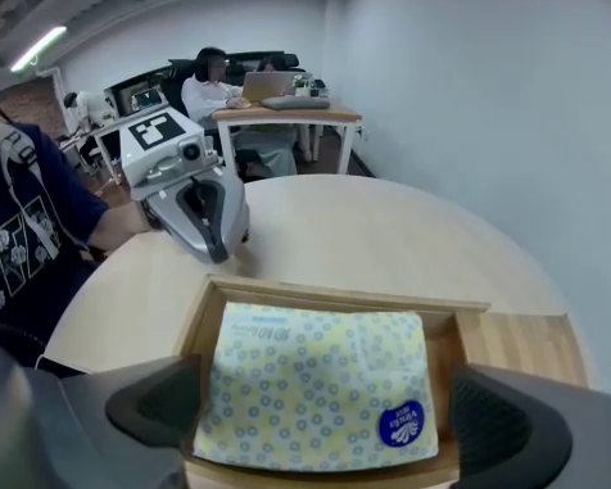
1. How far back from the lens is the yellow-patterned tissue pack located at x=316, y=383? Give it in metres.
Approx. 0.084 metres
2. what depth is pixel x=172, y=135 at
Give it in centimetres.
Approx. 17.6 centimetres
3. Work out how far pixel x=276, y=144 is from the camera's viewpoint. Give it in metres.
Approx. 1.279 metres
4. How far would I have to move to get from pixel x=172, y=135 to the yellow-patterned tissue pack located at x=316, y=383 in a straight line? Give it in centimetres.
Approx. 25.8 centimetres
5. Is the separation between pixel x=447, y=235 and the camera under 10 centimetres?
No
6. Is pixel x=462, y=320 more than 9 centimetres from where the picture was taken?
Yes
